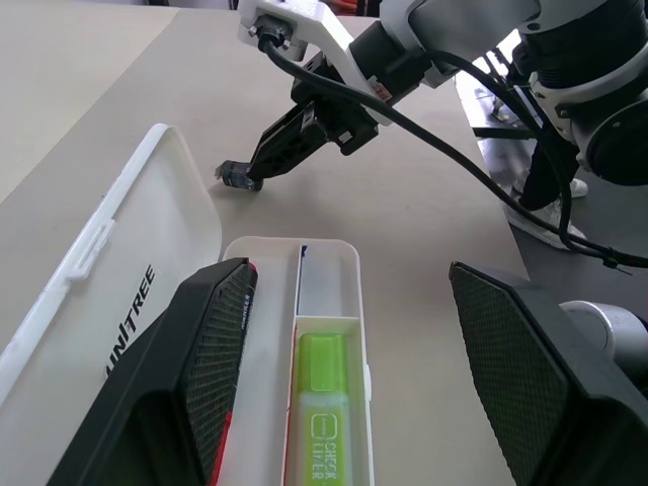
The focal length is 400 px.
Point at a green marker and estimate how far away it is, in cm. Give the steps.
Pixel: (322, 379)
Opposite edges: (298, 409), (348, 409)
Apparent size = 348 - 298 = 50 px
Actual size ≈ 2.4 cm
Distance from the camera = focal length * actual size / apparent size = 400 * 2.4 / 50 = 19.2 cm
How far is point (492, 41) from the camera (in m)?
0.228
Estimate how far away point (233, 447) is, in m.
0.186
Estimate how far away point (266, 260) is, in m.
0.267
